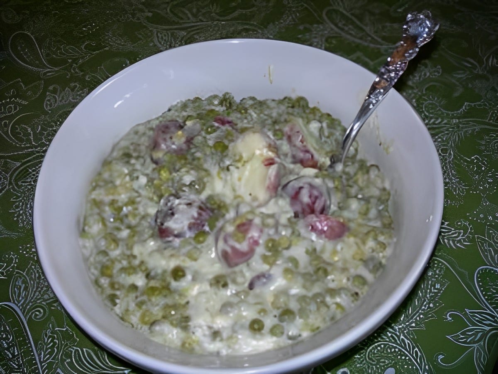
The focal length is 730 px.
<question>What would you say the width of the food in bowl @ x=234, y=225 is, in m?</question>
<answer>It measures about 0.164 metres.</answer>
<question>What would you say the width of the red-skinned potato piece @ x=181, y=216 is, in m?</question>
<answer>It measures about 0.029 metres.</answer>
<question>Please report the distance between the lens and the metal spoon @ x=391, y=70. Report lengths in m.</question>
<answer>About 0.402 metres from the camera.</answer>
